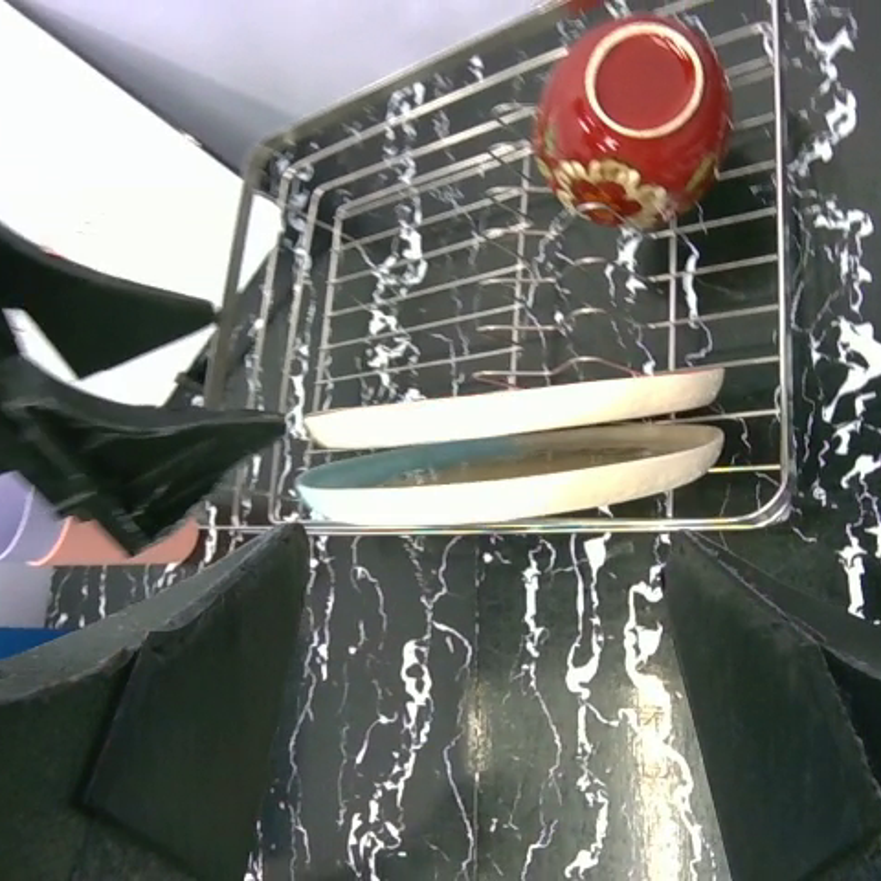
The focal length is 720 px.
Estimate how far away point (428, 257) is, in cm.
58.7
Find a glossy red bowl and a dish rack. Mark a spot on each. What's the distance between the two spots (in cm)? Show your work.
Glossy red bowl: at (635, 105), depth ≈ 36.8 cm
Dish rack: at (428, 274), depth ≈ 58.3 cm
Difference in the image plane ≈ 12.9 cm
Depth difference = 58.3 - 36.8 = 21.5 cm
Total distance = √(difference in the image plane² + depth difference²) = √(12.9² + 21.5²) = 25.1 cm
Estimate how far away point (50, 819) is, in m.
0.065
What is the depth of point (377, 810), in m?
0.495
